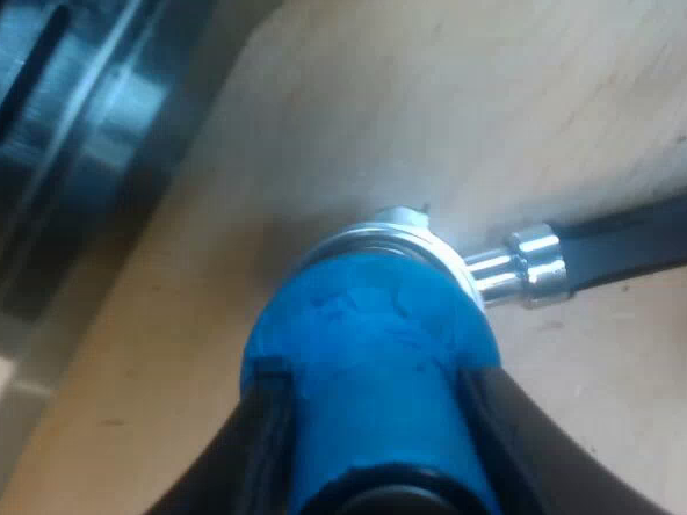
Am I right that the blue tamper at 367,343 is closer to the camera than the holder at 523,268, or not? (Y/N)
Y
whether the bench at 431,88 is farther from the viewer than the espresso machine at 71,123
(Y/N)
Y
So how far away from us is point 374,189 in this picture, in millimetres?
226 millimetres
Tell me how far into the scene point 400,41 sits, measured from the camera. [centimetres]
23 centimetres
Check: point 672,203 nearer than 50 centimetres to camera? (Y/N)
Y
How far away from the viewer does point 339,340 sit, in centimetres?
12 centimetres
